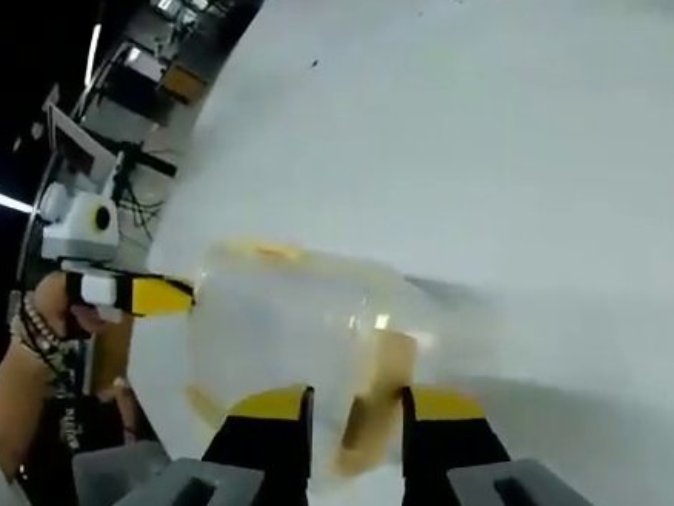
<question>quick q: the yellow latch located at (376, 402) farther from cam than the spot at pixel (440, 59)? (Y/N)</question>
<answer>N</answer>
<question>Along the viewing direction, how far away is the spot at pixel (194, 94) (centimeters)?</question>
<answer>430.6 cm</answer>
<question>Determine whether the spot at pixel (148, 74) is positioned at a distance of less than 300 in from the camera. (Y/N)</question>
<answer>Y</answer>
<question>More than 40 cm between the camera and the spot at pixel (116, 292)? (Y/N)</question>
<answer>N</answer>
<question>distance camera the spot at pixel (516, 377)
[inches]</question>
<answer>5.5 in</answer>
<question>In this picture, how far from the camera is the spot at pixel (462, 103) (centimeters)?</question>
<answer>20.8 cm</answer>
